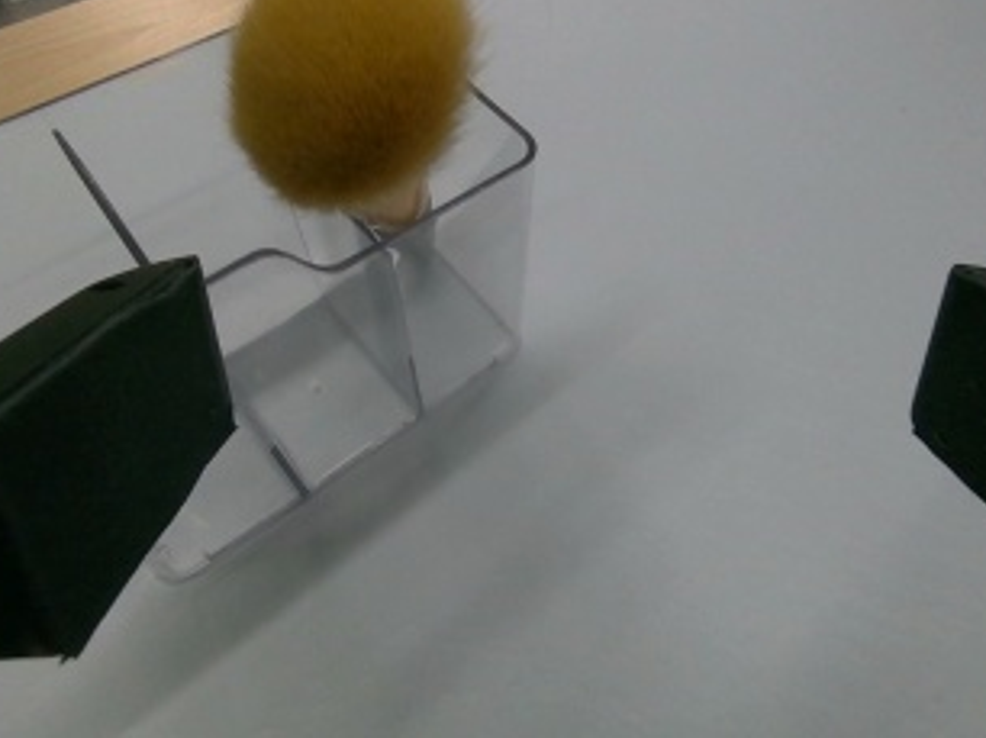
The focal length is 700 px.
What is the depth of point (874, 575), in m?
0.199
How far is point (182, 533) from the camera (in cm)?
19.6
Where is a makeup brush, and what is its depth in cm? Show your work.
Location: (352, 49)
Edge pixels: (233, 45), (455, 112)
Apparent span = sqrt((455 - 233)**2 + (112 - 45)**2) = 232 px
Physical span ~ 2.6 cm
Depth = focal length * physical span / apparent span = 700 * 2.6 / 232 = 7.8 cm
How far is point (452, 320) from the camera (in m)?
0.190
